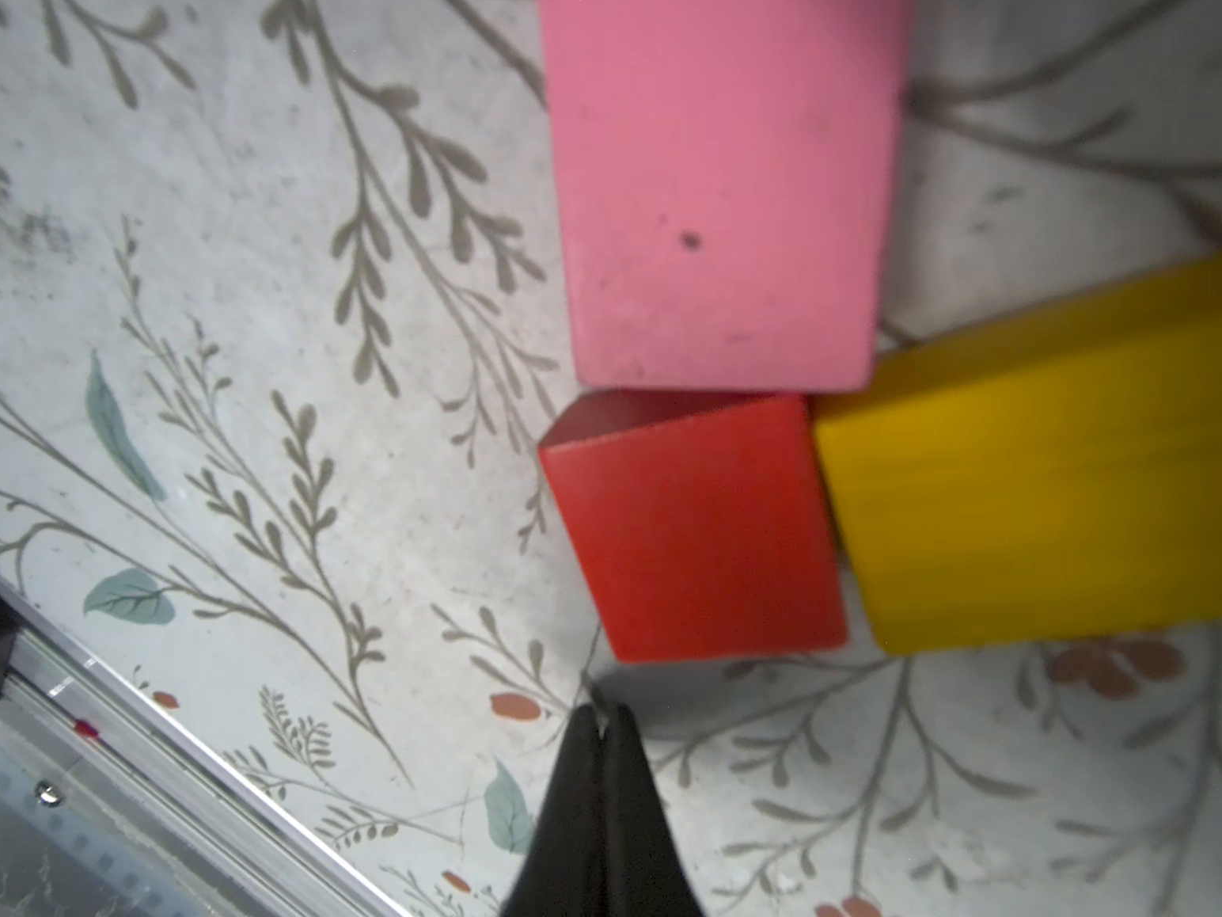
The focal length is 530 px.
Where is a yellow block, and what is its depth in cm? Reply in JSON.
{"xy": [1113, 463], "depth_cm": 4.7}
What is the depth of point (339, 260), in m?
0.074
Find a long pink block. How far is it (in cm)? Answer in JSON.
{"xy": [722, 77], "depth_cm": 4.2}
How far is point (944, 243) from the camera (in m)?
0.055
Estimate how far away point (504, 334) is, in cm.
7.2
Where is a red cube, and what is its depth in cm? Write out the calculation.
Pixel: (685, 476)
Edges: (572, 542), (824, 503)
Size in pixels = sqrt((824 - 572)**2 + (542 - 503)**2) = 255 px
True size ~ 2.9 cm
Depth = focal length * true size / size in pixels = 530 * 2.9 / 255 = 6.0 cm
